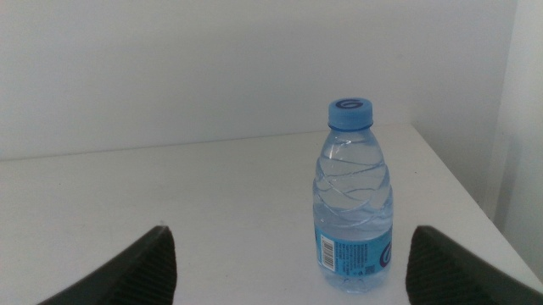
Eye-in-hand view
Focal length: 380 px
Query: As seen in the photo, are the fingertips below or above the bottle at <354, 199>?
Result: Below
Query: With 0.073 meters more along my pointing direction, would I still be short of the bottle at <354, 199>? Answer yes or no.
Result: Yes
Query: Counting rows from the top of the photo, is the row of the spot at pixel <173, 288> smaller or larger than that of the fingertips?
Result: Larger
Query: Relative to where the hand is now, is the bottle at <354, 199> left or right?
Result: Right
